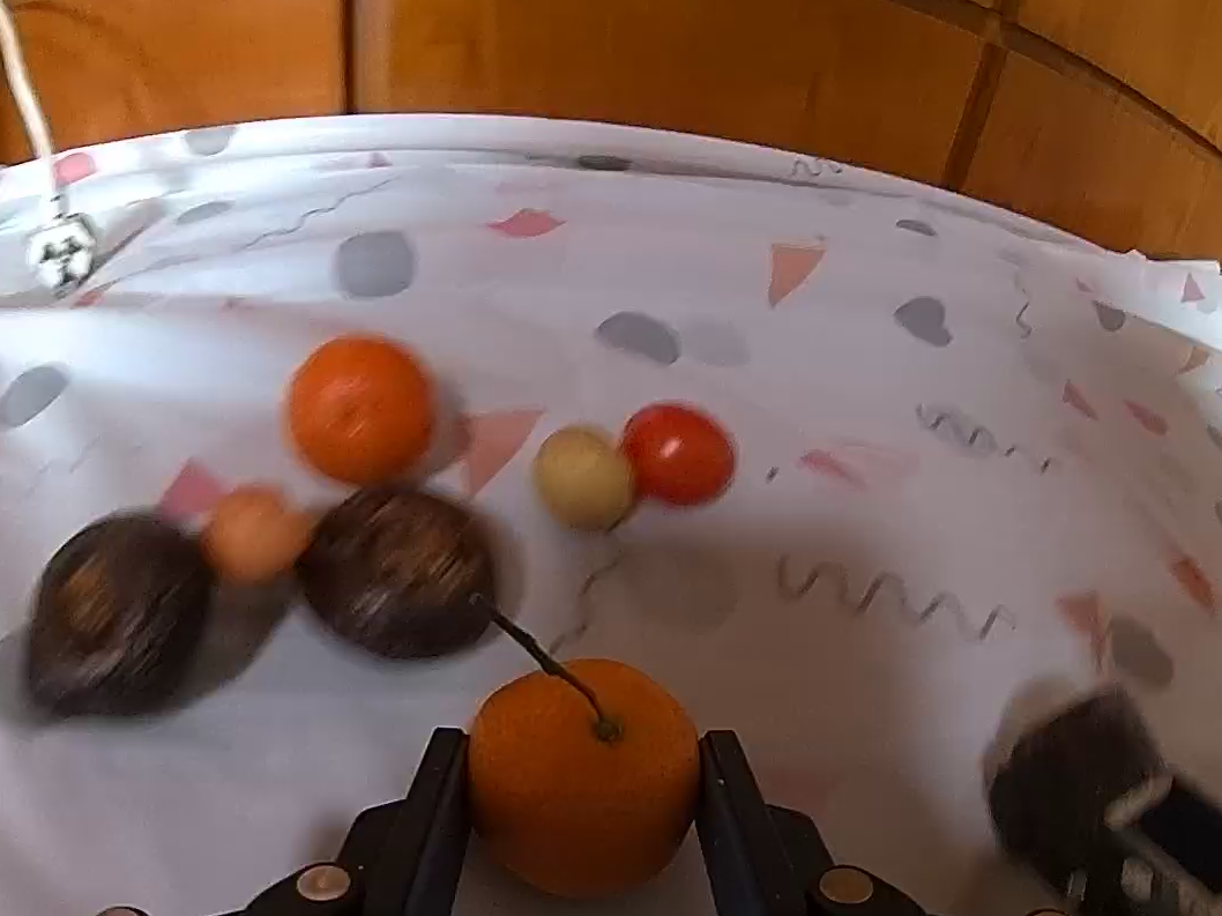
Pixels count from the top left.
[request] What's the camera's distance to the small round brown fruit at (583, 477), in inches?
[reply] roughly 6.6 in
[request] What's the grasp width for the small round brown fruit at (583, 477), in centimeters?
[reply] roughly 2.2 cm
